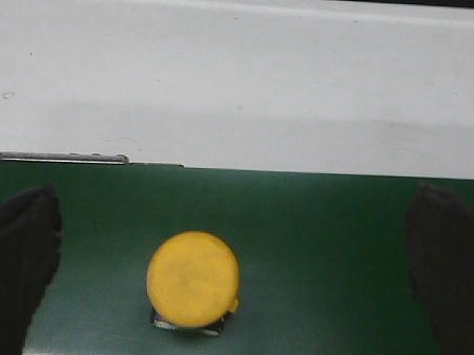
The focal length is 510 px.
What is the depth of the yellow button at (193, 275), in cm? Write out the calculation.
Actual size ≈ 3.7 cm
Opposite edges: (193, 232), (193, 327)
Apparent size = 327 − 232 = 95 px
Distance from the camera = focal length × actual size / apparent size = 510 × 3.7 / 95 = 19.9 cm
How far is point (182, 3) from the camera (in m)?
0.451
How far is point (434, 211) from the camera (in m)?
0.104
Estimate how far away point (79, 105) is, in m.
0.395
